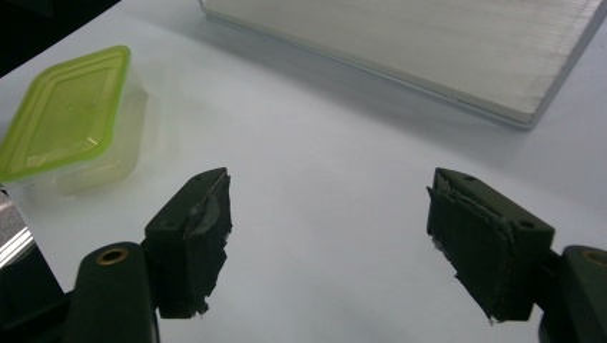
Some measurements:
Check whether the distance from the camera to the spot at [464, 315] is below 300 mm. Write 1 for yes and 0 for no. 1
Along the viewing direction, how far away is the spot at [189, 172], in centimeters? around 27.5 cm
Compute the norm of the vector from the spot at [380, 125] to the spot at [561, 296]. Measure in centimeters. around 20.9 cm
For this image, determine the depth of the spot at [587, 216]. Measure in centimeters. around 19.1 cm
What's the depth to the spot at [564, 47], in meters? around 0.242 m
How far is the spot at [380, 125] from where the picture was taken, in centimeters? around 26.0 cm
